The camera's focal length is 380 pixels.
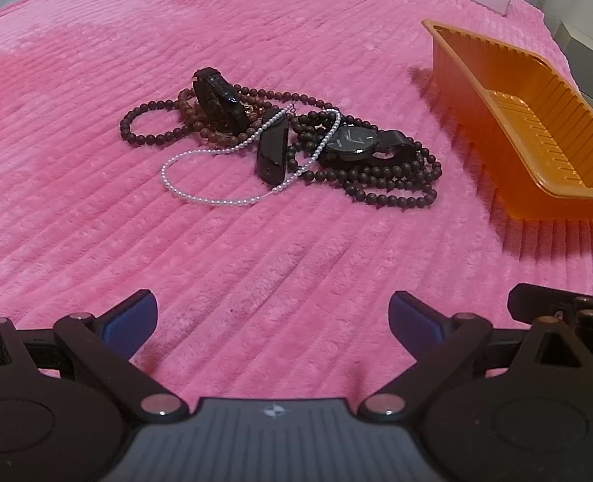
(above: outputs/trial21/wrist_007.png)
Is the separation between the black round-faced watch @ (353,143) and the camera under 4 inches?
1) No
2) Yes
1
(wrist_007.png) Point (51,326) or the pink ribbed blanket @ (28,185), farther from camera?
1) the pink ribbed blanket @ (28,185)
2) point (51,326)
1
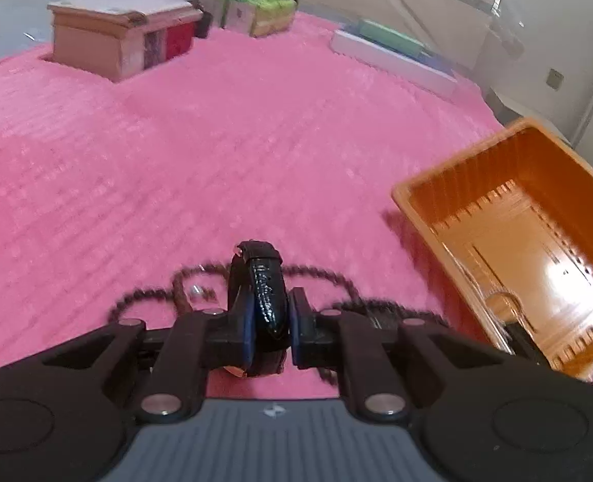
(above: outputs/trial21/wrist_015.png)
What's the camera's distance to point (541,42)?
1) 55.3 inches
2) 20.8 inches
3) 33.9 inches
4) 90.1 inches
1
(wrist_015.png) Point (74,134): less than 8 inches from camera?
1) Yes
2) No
2
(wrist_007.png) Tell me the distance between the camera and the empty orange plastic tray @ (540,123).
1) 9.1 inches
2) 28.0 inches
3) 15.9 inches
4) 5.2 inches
3
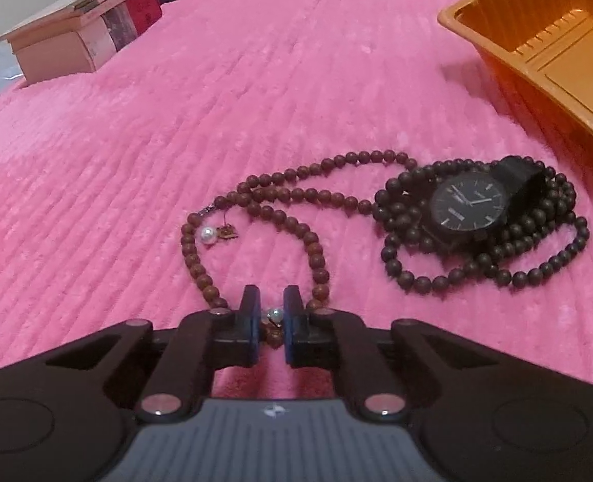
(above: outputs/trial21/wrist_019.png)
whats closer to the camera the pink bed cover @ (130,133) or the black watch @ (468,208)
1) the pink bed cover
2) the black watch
2
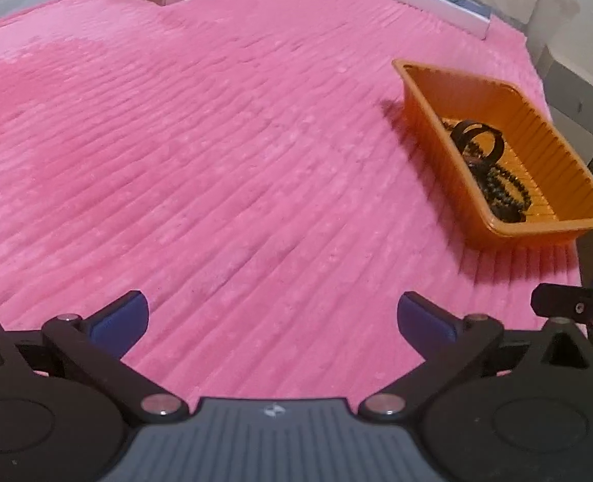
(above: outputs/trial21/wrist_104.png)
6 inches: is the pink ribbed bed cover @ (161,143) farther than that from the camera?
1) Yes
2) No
1
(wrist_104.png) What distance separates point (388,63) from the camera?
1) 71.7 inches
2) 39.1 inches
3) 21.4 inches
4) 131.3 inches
3
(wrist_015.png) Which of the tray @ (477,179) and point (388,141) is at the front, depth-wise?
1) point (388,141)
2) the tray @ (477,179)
2
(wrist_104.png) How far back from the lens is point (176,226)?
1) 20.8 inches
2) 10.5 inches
2
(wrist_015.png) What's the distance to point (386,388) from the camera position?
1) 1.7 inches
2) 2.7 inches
2
